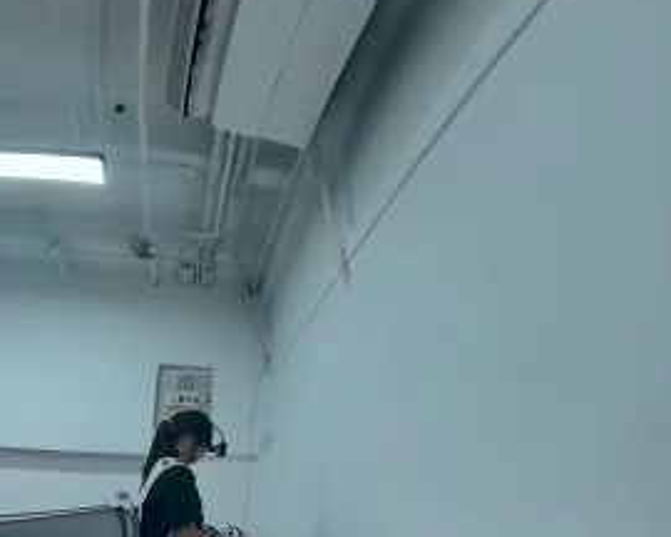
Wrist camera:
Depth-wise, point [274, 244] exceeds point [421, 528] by 2.31 meters.
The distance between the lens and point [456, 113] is 1.20 meters.
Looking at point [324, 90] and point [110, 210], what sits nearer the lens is point [324, 90].
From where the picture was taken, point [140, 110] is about 1.98 meters away.
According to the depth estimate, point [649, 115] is 0.58 meters from the camera.
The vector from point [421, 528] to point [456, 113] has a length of 1.30 meters.
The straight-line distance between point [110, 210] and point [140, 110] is 1.38 meters.
